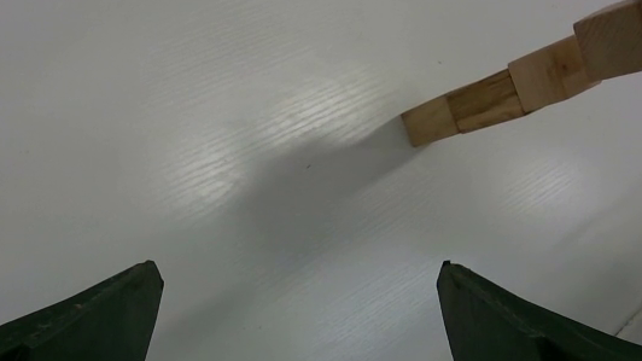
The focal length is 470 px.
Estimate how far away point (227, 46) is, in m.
0.329
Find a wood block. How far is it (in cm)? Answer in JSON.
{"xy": [625, 39], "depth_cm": 20.8}
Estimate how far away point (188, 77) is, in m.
0.319
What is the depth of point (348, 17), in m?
0.364
